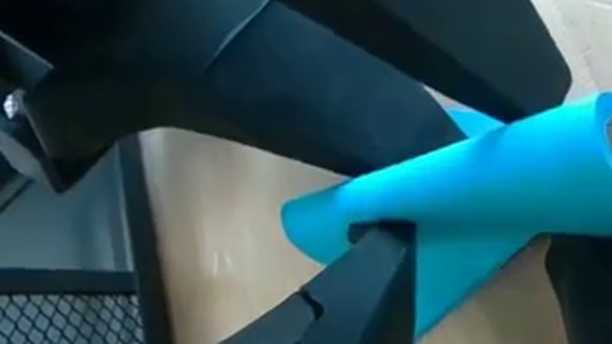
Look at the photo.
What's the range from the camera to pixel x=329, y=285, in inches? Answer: 3.1 in.
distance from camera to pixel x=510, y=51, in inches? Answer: 3.4 in.
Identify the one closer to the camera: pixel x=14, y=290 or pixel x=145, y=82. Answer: Pixel x=145, y=82.
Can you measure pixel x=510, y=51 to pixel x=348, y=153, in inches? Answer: 1.4 in.
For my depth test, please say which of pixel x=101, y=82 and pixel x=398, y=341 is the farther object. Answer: Pixel x=101, y=82.
